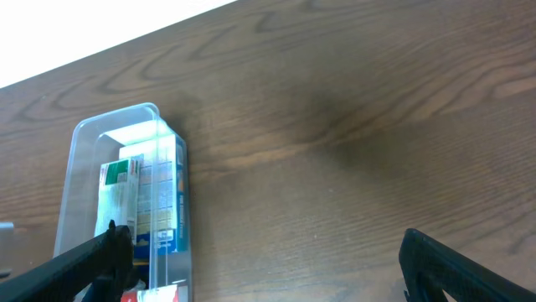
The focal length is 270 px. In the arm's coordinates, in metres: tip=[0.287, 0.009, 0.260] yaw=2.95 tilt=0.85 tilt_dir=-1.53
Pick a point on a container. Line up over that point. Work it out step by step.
Container: at (129, 126)
Going straight down, the gripper lands at: (320, 259)
Offset right in the image: about -0.254 m
Offset up in the image: about 0.177 m
Image right, in the arm's axes = (cos(yaw), sin(yaw)) = (cos(2.95), sin(2.95)) = (-0.982, 0.190)
Image up, in the arm's axes = (-sin(yaw), cos(yaw)) = (-0.190, -0.982)
Move = offset right * image right + offset up * image up = -0.254 * (-0.982, 0.190) + 0.177 * (-0.190, -0.982) = (0.216, -0.222) m
New position = tip + move = (0.287, 0.009) + (0.216, -0.222) = (0.503, -0.213) m
Distance to move = sqrt(0.216^2 + (-0.222)^2) = 0.310 m
Already lined up (within 0.02 m)? 0.310 >= 0.02, so no
